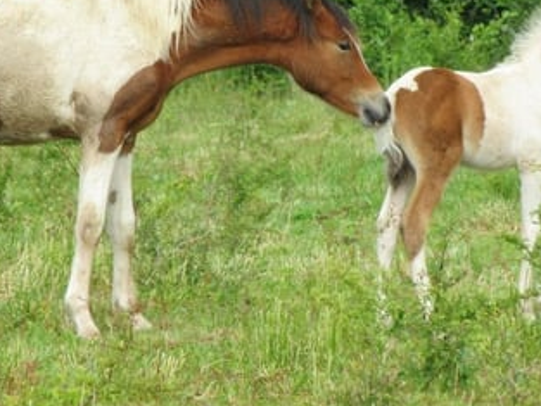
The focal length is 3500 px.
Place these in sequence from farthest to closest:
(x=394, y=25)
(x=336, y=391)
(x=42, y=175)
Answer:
1. (x=394, y=25)
2. (x=42, y=175)
3. (x=336, y=391)

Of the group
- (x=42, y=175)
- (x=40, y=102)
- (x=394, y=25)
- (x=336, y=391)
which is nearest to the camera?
(x=336, y=391)

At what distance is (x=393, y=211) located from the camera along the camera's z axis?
18.8 m

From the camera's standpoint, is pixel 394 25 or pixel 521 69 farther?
pixel 394 25

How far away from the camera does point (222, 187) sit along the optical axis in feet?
65.5

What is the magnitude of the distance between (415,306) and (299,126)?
1670cm

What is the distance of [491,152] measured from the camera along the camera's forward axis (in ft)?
62.4

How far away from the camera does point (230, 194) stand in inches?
778

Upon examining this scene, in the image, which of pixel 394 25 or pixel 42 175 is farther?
pixel 394 25

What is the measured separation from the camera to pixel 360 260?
19.4 metres

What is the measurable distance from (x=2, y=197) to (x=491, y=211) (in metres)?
4.04

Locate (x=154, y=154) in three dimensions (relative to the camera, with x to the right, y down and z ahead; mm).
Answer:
(-932, -389, 28180)

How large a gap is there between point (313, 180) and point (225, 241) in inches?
293

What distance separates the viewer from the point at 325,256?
1952cm

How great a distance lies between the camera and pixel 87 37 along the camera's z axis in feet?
58.4

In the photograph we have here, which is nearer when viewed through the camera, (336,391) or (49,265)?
(336,391)

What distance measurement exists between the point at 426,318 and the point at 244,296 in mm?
3215

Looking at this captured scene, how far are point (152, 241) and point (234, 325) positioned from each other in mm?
2185

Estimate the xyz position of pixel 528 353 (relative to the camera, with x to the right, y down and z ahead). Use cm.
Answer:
(108, 63, 1469)

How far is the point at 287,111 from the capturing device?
33333mm

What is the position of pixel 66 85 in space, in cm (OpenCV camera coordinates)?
(-103, -59, 1770)

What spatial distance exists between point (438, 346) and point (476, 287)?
4126 millimetres

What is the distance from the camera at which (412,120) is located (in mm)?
18663
